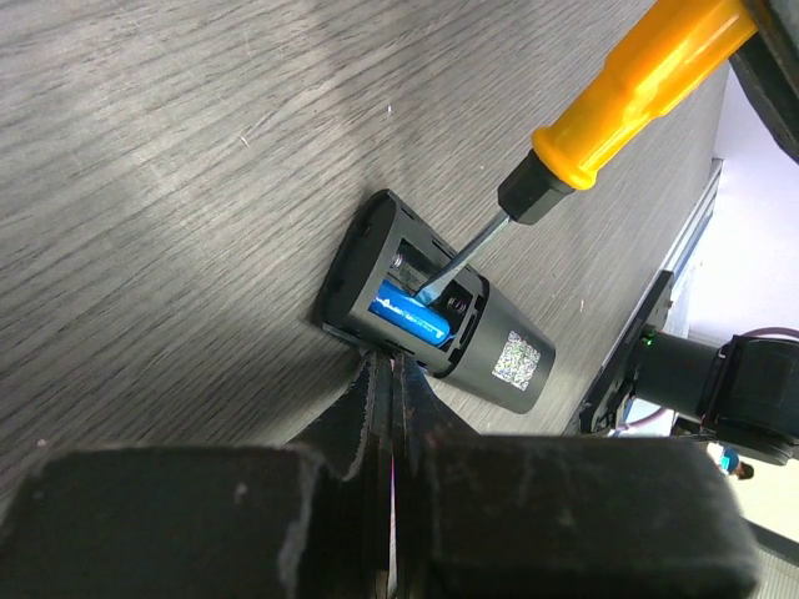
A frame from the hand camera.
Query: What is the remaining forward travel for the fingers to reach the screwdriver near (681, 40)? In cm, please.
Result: 1.8 cm
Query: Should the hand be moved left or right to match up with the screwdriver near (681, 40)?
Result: right
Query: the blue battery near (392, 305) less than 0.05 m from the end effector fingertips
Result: yes
